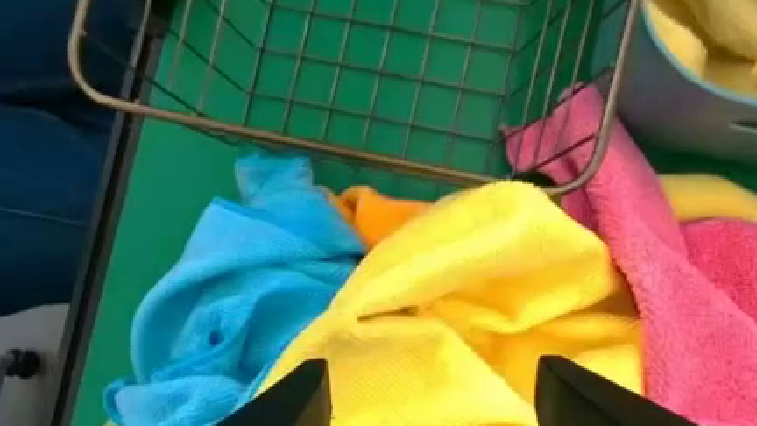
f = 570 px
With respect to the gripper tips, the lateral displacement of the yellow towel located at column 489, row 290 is 0.031 m to the right.
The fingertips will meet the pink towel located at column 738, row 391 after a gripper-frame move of 0.144 m to the right, 0.068 m down and 0.117 m forward.
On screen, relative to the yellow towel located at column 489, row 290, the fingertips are lower.
